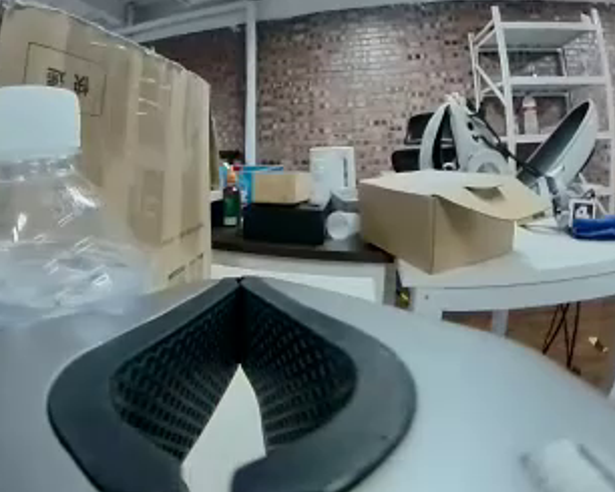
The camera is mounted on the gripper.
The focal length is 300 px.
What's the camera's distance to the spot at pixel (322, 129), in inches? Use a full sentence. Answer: Measured from the camera, the spot at pixel (322, 129) is 108.8 in away.
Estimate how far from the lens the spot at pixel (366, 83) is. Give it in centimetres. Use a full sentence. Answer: From the viewpoint of this photo, the spot at pixel (366, 83) is 257.7 cm away.
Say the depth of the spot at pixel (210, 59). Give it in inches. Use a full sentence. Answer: From where the picture was taken, the spot at pixel (210, 59) is about 106.0 in away.
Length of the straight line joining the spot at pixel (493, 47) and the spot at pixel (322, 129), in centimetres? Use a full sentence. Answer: Measured in 3D, the distance from the spot at pixel (493, 47) to the spot at pixel (322, 129) is 177.0 cm.
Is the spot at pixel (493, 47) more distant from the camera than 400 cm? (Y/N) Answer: N
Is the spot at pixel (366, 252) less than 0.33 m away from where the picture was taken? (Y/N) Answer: N
